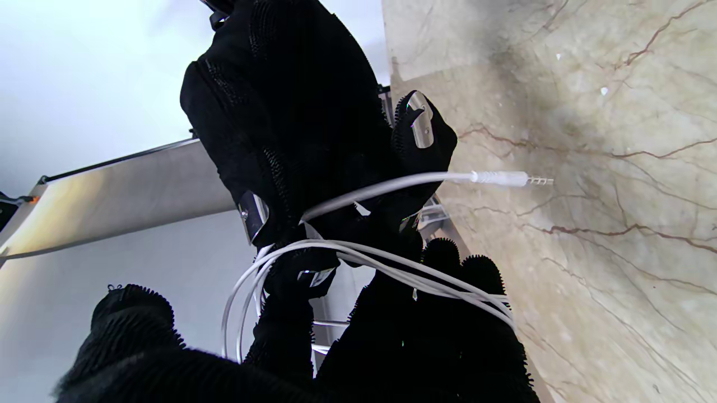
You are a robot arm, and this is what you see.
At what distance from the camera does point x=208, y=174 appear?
88.7 centimetres
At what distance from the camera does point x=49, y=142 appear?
155.9 centimetres
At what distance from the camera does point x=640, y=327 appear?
21.9 centimetres
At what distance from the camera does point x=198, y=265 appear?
66.8 centimetres
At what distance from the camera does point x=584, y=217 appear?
24.7 centimetres
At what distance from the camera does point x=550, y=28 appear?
23.1 centimetres
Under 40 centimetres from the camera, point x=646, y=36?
yes
